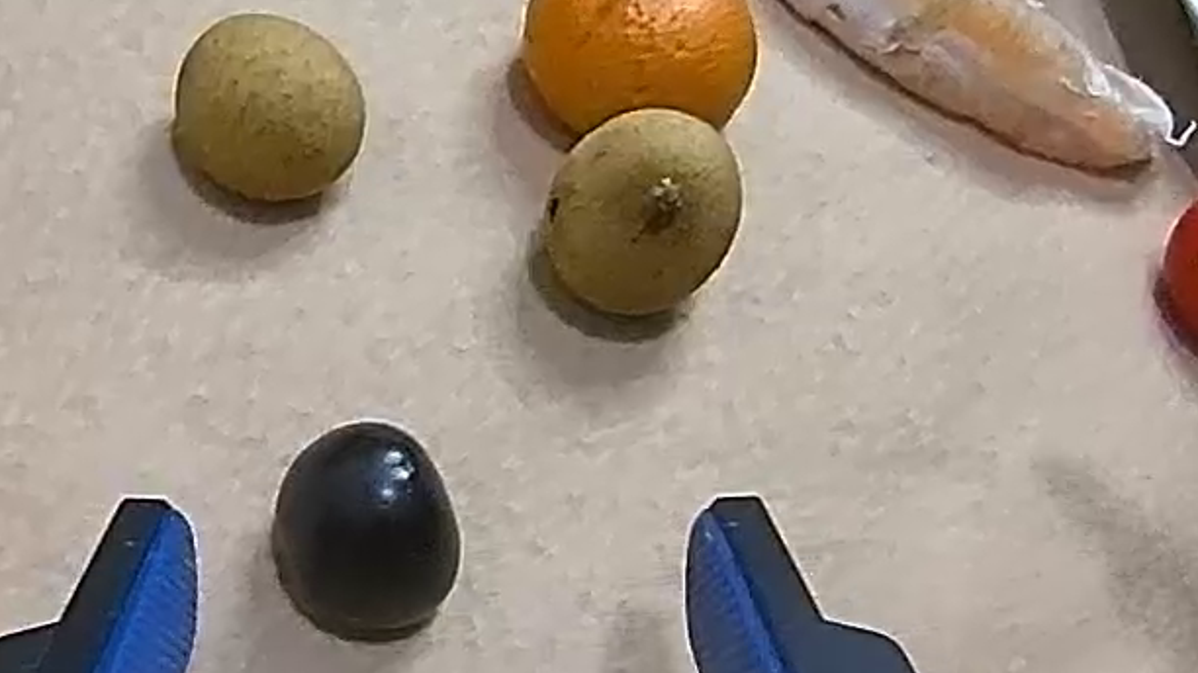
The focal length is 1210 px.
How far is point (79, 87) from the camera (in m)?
0.173
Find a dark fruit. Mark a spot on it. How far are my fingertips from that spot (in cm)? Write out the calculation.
Where the fingertips would meet: at (443, 530), depth ≈ 13.1 cm
Dark fruit: at (363, 527), depth ≈ 12.6 cm
Ahead = object depth − fingertip depth = 12.6 − 13.1 = -0.5 cm
Right of the fingertips ≈ -0.9 cm
Down from the fingertips ≈ -0.1 cm
Distance = √(ahead² + right² + down²) = √((-0.5)² + (-0.9)² + (-0.1)²) = 1.0 cm
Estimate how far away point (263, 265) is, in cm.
16.2
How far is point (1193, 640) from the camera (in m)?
0.154
